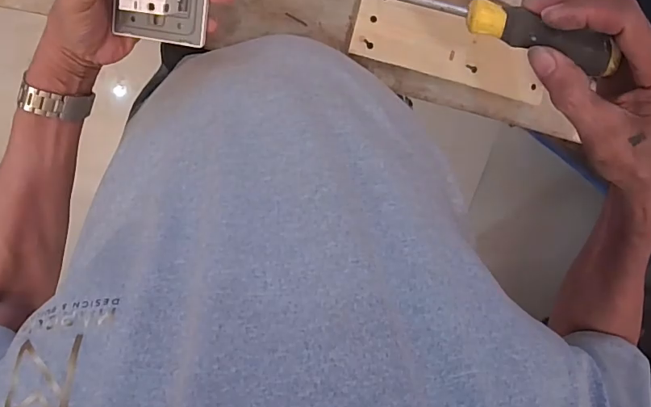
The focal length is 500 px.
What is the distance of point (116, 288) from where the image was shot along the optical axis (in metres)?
0.234

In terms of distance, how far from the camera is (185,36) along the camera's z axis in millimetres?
335

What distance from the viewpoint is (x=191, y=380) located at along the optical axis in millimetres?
190

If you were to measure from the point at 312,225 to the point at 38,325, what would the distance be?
0.503 ft

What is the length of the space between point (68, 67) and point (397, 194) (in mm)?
265

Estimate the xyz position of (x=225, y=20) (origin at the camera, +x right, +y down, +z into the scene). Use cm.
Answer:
(-10.6, -19.7, 50.1)

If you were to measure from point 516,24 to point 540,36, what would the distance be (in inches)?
0.65

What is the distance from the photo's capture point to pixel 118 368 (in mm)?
201

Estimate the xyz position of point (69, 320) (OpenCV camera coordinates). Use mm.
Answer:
(-124, 64, 221)

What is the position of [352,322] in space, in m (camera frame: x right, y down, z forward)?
(0.013, 0.054, 0.221)

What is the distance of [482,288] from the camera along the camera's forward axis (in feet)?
0.875

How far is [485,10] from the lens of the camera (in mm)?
264

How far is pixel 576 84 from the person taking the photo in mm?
255

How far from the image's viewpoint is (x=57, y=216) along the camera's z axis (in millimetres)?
389

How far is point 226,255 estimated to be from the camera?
0.779 feet
